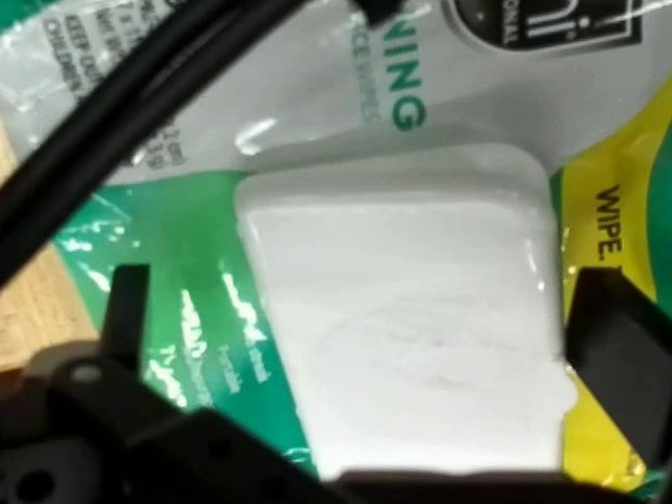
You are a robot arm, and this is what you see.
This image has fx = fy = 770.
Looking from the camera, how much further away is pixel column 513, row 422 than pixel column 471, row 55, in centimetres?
3.7 cm.
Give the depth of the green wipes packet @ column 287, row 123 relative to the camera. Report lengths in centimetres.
14.7 cm.
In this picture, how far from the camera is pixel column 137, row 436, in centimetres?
9.7 cm.
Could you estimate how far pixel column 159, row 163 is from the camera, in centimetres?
15.0 cm.
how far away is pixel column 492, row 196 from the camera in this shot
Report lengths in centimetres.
14.6 cm.
